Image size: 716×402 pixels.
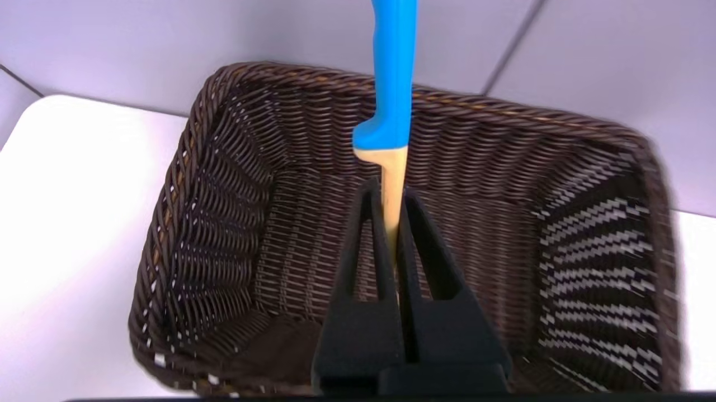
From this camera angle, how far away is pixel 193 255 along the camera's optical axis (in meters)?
0.225

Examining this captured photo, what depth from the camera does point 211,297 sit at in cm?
24.0

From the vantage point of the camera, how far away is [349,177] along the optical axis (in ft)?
1.045

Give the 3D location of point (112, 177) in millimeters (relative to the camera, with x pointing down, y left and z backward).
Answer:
(-24, 224, -327)

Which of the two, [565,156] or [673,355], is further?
[565,156]

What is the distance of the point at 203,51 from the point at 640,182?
30.2 cm

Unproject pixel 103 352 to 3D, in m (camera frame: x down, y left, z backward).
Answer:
(0.117, 0.199, -0.279)

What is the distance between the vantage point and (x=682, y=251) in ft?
1.053

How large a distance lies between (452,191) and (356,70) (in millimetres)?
135

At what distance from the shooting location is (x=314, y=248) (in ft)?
0.971

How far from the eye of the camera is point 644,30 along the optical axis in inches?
6.68

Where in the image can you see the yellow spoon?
[392,184]

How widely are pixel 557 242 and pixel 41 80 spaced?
18.75 inches

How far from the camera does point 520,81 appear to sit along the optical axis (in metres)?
0.218

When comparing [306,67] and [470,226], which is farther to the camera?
[470,226]

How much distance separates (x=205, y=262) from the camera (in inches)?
9.38

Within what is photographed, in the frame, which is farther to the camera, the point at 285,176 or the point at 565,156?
the point at 285,176

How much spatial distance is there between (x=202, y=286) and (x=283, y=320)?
6.8 cm
